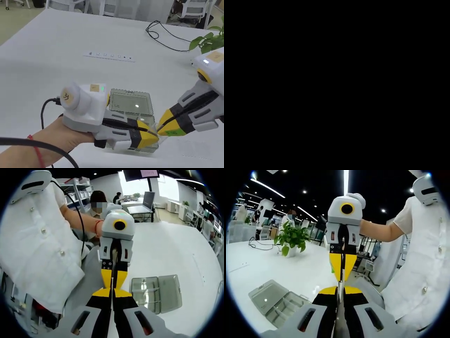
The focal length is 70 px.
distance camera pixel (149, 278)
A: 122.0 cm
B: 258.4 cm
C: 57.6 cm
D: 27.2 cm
D: 27.2 cm
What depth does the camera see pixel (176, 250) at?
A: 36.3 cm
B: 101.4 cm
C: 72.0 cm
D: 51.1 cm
A: 36.3 cm
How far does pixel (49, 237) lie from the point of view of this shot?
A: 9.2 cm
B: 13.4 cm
B: 13.4 cm
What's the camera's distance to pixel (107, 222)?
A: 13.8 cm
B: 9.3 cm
A: 13.8 cm
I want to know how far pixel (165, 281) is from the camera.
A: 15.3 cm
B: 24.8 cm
B: 24.8 cm
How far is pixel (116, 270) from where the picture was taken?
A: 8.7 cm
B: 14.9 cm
B: 14.9 cm
